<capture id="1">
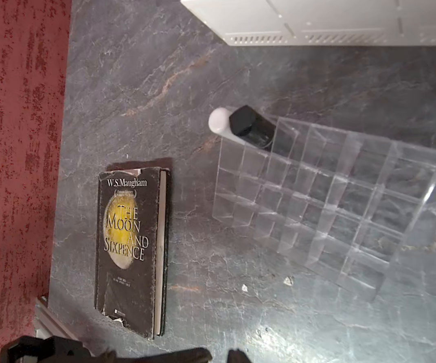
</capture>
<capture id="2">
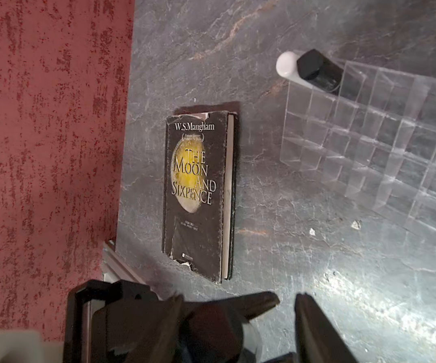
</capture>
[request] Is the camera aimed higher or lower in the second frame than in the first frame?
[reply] lower
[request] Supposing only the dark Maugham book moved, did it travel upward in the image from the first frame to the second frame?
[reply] yes
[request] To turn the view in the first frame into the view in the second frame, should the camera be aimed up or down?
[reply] down
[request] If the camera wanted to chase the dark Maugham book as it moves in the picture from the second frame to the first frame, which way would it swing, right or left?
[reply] left
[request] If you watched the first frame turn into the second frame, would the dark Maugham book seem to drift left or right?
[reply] right
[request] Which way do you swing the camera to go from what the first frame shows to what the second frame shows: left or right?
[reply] left
